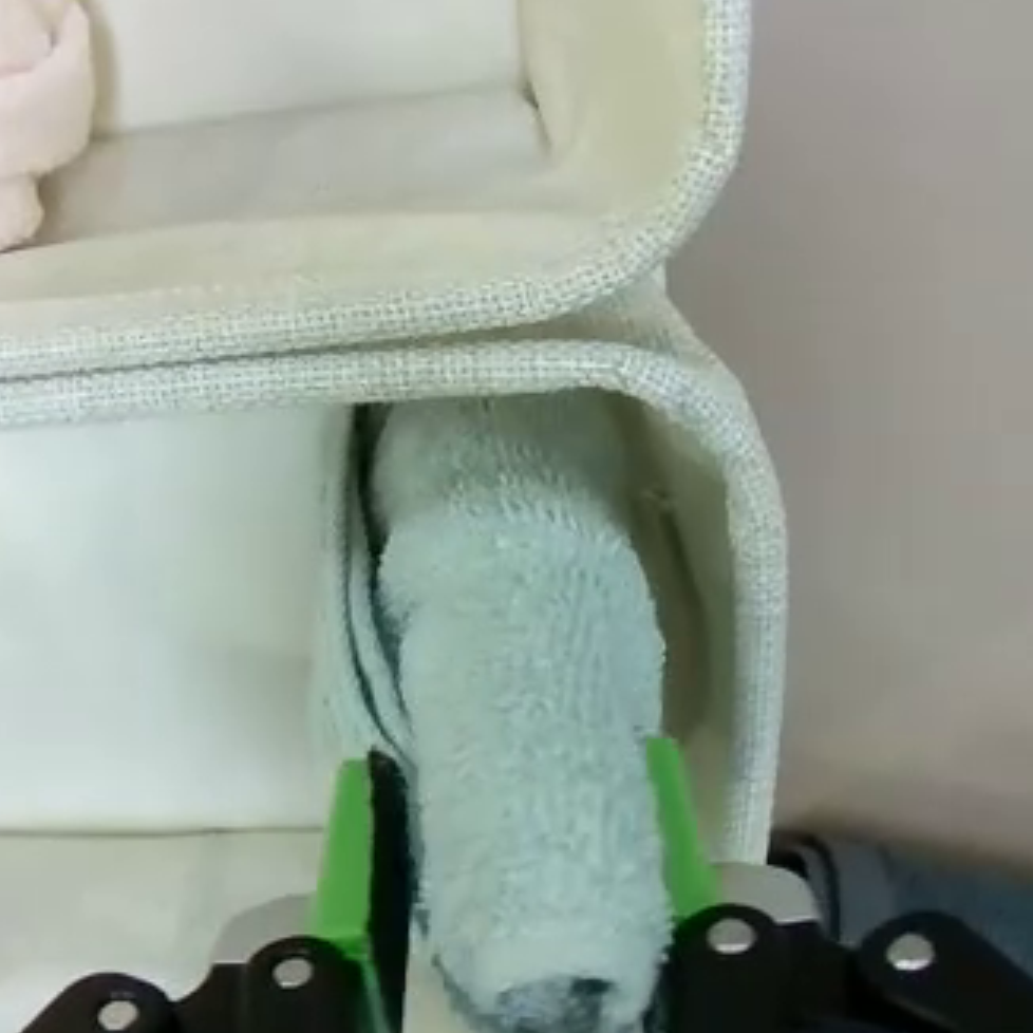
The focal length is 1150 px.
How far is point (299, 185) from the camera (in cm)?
23.2
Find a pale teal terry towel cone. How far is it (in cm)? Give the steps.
Position in the image: (508, 619)
Opposite edges: (400, 751), (659, 702)
Size in the image = sqrt((659 - 400)^2 + (751 - 702)^2) = 264 px
Real size ≈ 3.3 cm
Depth = focal length * real size / size in the image = 1150 * 3.3 / 264 = 14.4 cm
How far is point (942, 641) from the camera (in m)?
0.323
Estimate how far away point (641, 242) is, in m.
0.141
